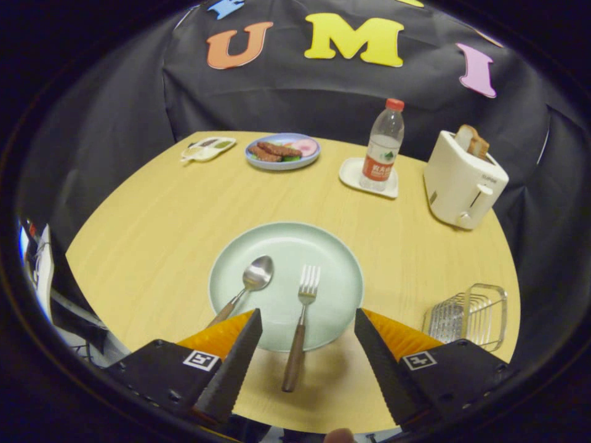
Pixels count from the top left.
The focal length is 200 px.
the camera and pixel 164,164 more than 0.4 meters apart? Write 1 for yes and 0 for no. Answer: 1
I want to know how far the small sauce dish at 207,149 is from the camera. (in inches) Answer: 21.3 inches
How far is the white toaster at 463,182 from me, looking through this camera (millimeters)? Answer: 248 millimeters
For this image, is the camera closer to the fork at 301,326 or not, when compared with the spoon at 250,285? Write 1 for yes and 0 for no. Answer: 1
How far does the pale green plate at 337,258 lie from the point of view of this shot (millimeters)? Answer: 272 millimeters
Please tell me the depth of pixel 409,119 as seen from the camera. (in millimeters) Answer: 504 millimeters
